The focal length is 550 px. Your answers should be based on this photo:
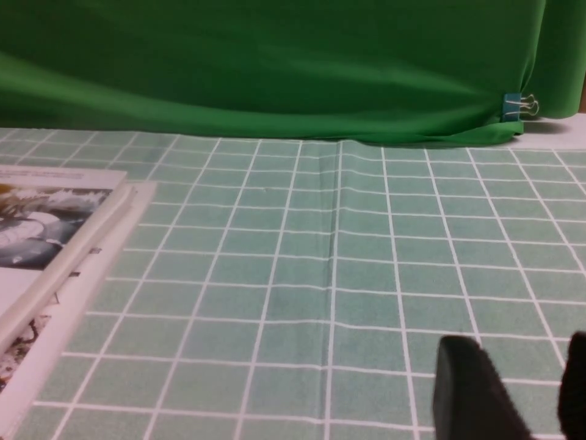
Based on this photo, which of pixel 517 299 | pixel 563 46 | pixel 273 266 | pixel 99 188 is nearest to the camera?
pixel 517 299

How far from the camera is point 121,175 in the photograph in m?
0.483

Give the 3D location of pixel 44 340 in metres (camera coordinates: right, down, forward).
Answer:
(-0.150, 0.073, 0.342)

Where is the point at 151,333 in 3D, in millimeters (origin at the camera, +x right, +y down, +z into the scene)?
(-88, 71, 349)

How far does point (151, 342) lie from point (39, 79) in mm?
427

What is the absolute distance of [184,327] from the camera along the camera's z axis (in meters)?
0.352

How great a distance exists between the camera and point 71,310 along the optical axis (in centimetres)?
36.6

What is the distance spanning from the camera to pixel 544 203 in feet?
1.609

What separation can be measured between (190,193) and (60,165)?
149mm

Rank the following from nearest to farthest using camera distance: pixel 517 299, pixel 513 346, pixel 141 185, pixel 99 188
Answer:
1. pixel 513 346
2. pixel 517 299
3. pixel 99 188
4. pixel 141 185

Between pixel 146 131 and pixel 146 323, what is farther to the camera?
pixel 146 131

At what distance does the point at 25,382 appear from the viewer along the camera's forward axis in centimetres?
31.4

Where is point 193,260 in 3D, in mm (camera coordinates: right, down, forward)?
(-75, 30, 419)

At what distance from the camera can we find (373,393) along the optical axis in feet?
0.989

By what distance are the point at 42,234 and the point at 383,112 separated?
38.9 centimetres

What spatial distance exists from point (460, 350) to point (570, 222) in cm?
41.6

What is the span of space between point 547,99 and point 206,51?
15.36 inches

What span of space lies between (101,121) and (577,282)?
0.520 m

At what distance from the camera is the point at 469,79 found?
2.018ft

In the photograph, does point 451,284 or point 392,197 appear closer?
point 451,284

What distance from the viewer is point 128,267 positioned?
0.410 metres

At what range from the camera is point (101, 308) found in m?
0.370

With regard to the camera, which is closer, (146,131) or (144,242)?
(144,242)
